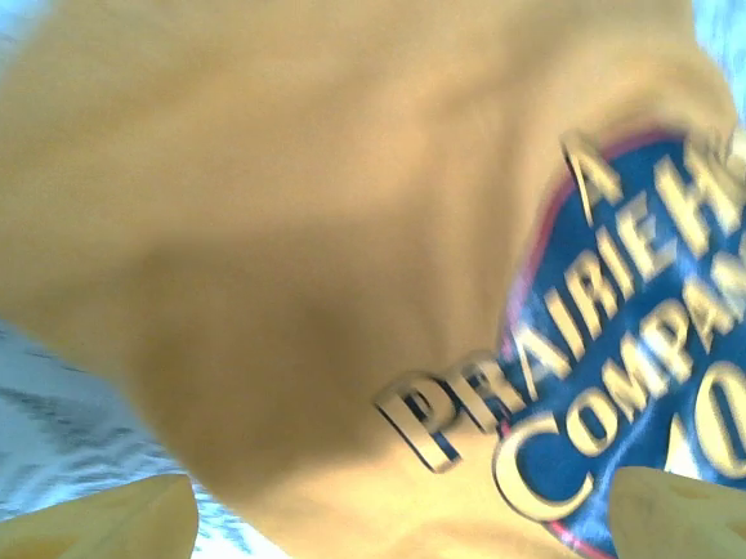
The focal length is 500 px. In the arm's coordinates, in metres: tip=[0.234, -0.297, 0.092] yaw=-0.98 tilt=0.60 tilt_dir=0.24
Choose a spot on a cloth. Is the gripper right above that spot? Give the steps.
Cloth: pixel (360, 522)
Where the gripper would land: (349, 437)
Error right in the image ≈ 0.004 m
Error up in the image ≈ -0.029 m
Image right, in the arm's axes = (cos(yaw), sin(yaw)) = (cos(-0.98), sin(-0.98)) = (0.557, -0.830)
Image up, in the arm's axes = (-sin(yaw), cos(yaw)) = (0.830, 0.557)
Move = error right * image right + error up * image up = 0.004 * (0.557, -0.830) + (-0.029) * (0.830, 0.557) = (-0.022, -0.019) m
Goal = tip + move = (0.234, -0.297) + (-0.022, -0.019) = (0.212, -0.316) m
Distance to move = sqrt((-0.022)^2 + (-0.019)^2) = 0.029 m
Lined up (within 0.02 m)? 0.029 >= 0.02, so no
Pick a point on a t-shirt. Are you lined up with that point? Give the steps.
T-shirt: pixel (420, 267)
Where the gripper would land: (349, 437)
Error right in the image ≈ 0.023 m
Error up in the image ≈ 0.057 m
Image right, in the arm's axes = (cos(yaw), sin(yaw)) = (cos(-0.98), sin(-0.98)) = (0.557, -0.830)
Image up, in the arm's axes = (-sin(yaw), cos(yaw)) = (0.830, 0.557)
Move = error right * image right + error up * image up = 0.023 * (0.557, -0.830) + 0.057 * (0.830, 0.557) = (0.060, 0.013) m
Goal = tip + move = (0.234, -0.297) + (0.060, 0.013) = (0.294, -0.284) m
Distance to move = sqrt(0.060^2 + 0.013^2) = 0.061 m
Lined up (within 0.02 m)? 0.061 >= 0.02, so no
